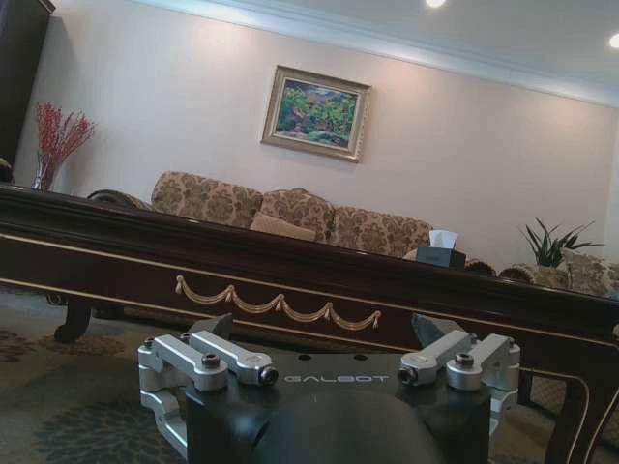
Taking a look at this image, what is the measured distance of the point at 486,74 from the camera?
3176mm

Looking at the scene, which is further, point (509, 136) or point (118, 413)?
point (509, 136)

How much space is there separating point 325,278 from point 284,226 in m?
1.763

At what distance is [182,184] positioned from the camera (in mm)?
2617

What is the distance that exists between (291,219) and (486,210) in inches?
64.42

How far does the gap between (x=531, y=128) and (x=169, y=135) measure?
298.2cm

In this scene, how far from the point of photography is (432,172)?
3073 mm

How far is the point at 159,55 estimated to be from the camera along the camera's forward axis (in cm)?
296.9

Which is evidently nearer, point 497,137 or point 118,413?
point 118,413

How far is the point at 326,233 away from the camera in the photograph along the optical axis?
2673 mm

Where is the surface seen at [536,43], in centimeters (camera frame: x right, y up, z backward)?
(181.6, 150.5, -294.1)

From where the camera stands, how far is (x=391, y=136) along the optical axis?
120.92 inches

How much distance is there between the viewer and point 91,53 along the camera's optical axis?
9.589 ft

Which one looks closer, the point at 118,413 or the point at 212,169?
the point at 118,413

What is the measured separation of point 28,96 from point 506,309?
3421mm

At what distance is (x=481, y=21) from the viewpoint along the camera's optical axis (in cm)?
281.5

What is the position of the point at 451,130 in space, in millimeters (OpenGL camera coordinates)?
(1208, 863, -3116)

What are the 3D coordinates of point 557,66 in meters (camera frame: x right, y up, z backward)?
(2.123, 1.424, -3.149)

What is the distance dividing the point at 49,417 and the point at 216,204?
1842mm

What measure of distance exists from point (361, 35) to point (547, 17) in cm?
134.4

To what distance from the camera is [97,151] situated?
286.4 centimetres
